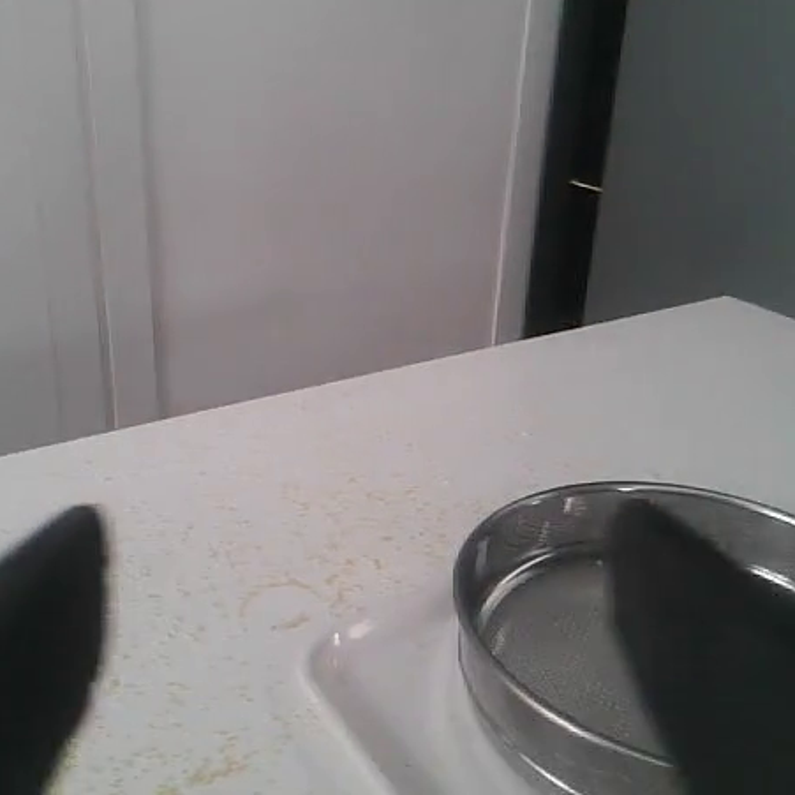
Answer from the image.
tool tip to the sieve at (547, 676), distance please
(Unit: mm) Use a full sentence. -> From the end effector fingertips to the sieve at (547, 676) it is 328 mm.
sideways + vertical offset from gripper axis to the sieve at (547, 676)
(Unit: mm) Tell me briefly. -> Shift 92 mm to the right and 221 mm down.
